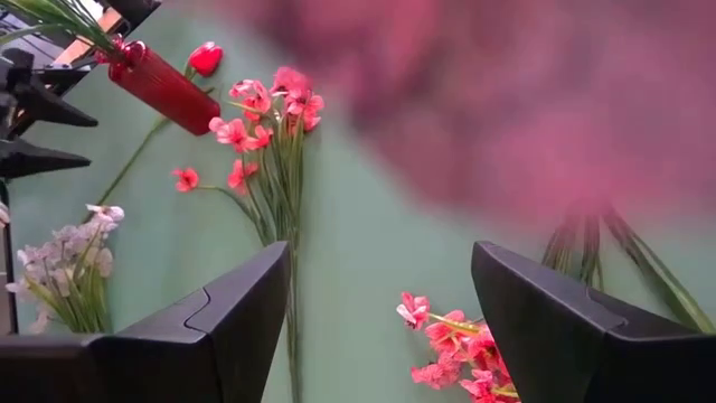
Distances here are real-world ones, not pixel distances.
distance the spot at (247, 100) and the spot at (347, 63)
Answer:
about 4.7 inches
How far away from the viewer does the spot at (358, 187) sit?
Answer:
about 13.4 inches
What depth does the camera see the spot at (347, 63) at?
Answer:
about 15.9 inches
how far apart the spot at (326, 96) and the spot at (358, 187)
Answer:
about 4.7 inches
I need to know: is the spot at (631, 316) over 4 inches from the camera?
Answer:
no
